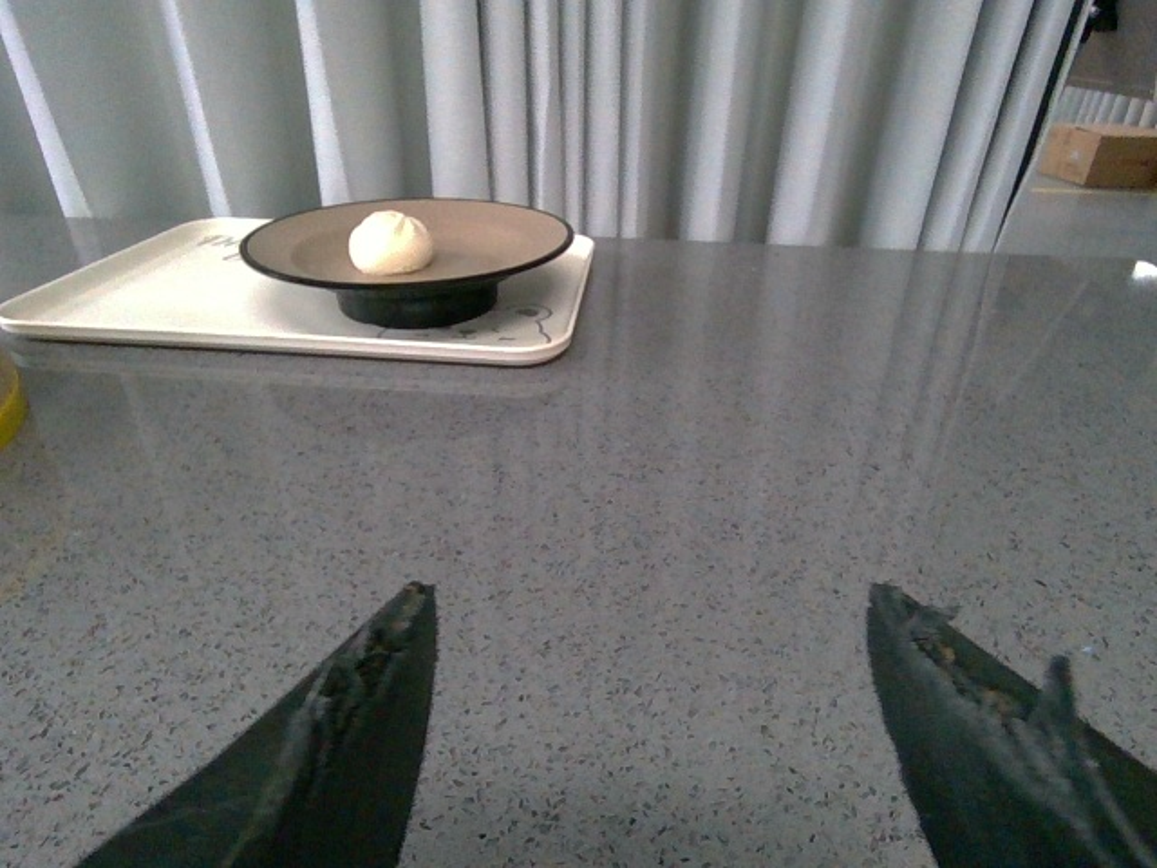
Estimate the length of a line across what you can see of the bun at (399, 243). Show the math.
True span ≈ 5.7 cm
Endpoints: (349, 243), (432, 243)
Span in the image = 432 − 349 = 83 px
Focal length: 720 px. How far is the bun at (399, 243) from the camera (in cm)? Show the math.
Distance = focal length × true span ÷ span in the image = 720 × 5.7 ÷ 83 = 49.4 cm
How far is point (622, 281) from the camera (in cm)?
59.3
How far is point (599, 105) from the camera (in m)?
0.647
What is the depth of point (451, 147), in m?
0.672
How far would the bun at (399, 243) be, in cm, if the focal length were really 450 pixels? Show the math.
Distance = focal length × true span ÷ span in the image = 450 × 5.7 ÷ 83 = 30.9 cm
